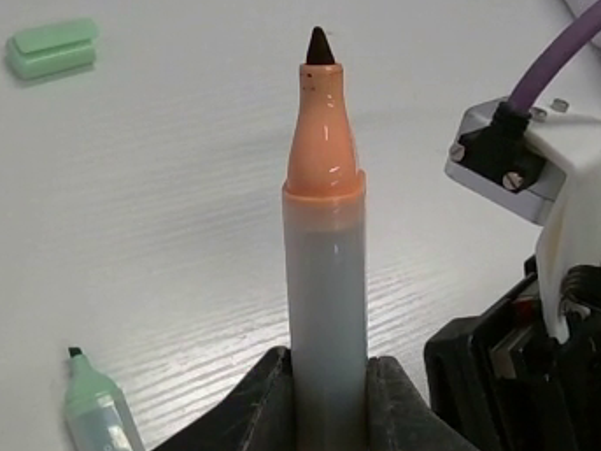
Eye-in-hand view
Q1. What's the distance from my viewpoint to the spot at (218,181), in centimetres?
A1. 36.2 cm

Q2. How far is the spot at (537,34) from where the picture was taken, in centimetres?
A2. 48.6 cm

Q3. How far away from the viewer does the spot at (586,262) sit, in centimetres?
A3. 20.6 cm

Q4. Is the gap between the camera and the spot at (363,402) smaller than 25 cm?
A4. Yes

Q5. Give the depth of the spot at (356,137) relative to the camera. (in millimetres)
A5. 398 mm

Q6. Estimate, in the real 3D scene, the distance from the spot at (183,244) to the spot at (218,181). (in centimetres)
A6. 4.2 cm

